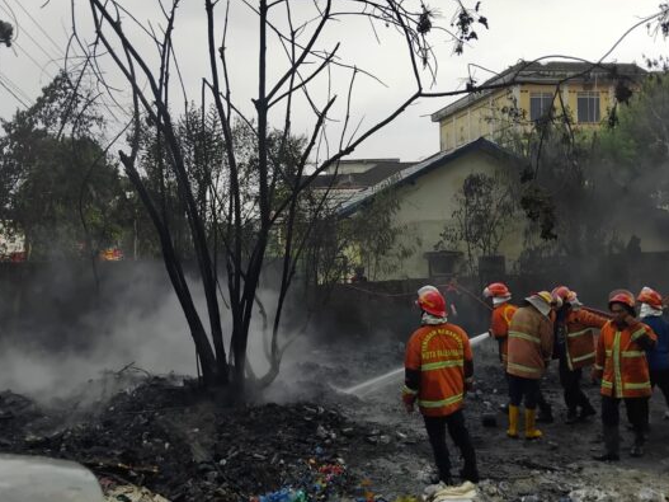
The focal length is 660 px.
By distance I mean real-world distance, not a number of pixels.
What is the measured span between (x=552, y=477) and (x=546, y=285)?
35.3ft

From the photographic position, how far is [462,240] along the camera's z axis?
19924 millimetres

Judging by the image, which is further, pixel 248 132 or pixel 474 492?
pixel 248 132

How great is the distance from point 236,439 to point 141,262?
321 inches

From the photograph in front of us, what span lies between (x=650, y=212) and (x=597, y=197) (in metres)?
3.12

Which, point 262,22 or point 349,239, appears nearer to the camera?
point 262,22

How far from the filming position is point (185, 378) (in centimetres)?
871

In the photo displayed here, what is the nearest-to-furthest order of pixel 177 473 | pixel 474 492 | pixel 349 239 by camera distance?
pixel 474 492 → pixel 177 473 → pixel 349 239

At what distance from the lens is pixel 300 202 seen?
47.4 feet

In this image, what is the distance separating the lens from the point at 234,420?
7.41 metres

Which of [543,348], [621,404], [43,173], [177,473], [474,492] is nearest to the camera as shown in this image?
[474,492]

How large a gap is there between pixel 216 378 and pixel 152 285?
21.7 ft

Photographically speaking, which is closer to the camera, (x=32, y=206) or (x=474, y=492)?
(x=474, y=492)

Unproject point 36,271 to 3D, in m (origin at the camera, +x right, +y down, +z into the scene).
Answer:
(-6.09, 0.42, 13.59)

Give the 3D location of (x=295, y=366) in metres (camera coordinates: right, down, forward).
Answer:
(-0.71, 2.08, 11.90)

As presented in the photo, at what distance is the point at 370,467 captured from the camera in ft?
21.8

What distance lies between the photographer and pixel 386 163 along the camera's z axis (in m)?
50.0

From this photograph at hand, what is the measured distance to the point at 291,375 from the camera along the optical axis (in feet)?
36.4

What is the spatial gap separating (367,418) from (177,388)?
2511 mm

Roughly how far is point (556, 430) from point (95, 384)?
6.36 m

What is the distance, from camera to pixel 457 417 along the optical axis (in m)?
5.97

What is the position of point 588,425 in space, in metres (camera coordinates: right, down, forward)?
(3.33, 2.28, 8.58)

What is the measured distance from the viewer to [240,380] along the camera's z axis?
8.01 m
